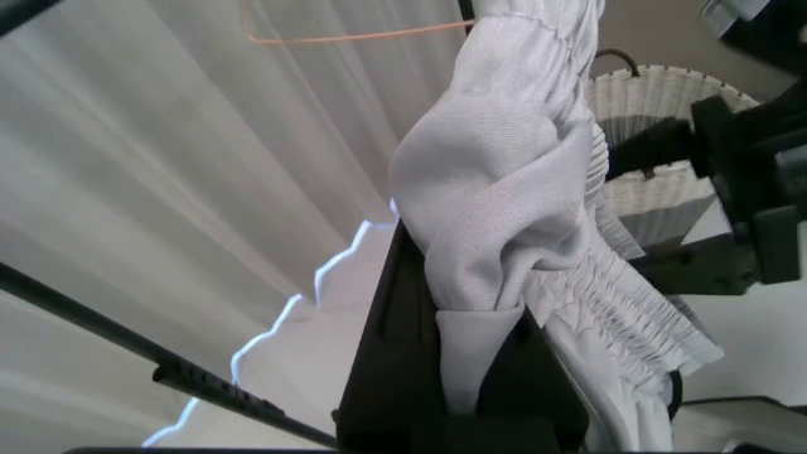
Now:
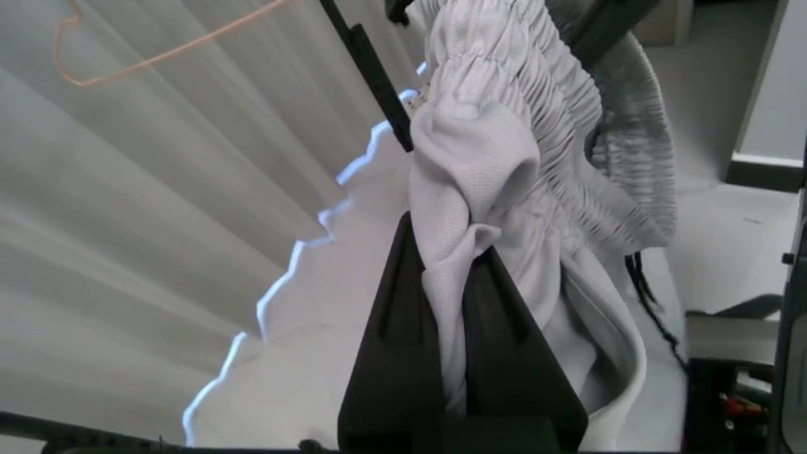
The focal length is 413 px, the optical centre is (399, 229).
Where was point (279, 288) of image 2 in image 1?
[339, 260]
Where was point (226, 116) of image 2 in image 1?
[331, 93]
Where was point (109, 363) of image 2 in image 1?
[184, 295]
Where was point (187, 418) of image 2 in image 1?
[235, 360]
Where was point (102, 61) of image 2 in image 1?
[240, 25]
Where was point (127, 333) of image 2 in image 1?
[204, 273]
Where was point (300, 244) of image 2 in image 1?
[367, 224]
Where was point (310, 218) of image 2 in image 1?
[383, 203]
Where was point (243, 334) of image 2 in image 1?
[299, 297]
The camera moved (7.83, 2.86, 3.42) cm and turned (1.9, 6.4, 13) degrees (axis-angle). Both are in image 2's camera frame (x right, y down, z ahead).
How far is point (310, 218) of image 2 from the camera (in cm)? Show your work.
Match in image 1: (383, 203)
Lens distortion: small
With the camera's turn undone = (383, 203) rotated by (-1.9, -6.4, -13) degrees = (333, 226)
Disparity in x = 333 − 310 = 23 px
Pixels from centre = 333 − 399 = -66 px
Depth = (focal length × move right − pixels from centre × move ahead) / disparity = (413 × 7.83 − (-66) × 3.42) / 23 = (3233.79 − (-225.72)) / 23 = 3459.51 / 23 = 150.4 cm
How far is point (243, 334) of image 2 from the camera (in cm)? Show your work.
Match in image 1: (299, 297)
Lens distortion: small
With the camera's turn undone = (299, 297) rotated by (-1.9, -6.4, -13) degrees = (269, 340)
Disparity in x = 269 − 243 = 26 px
Pixels from centre = 269 − 399 = -130 px
Depth = (focal length × move right − pixels from centre × move ahead) / disparity = (413 × 7.83 − (-130) × 3.42) / 26 = (3233.79 − (-444.6)) / 26 = 3678.39 / 26 = 141.5 cm
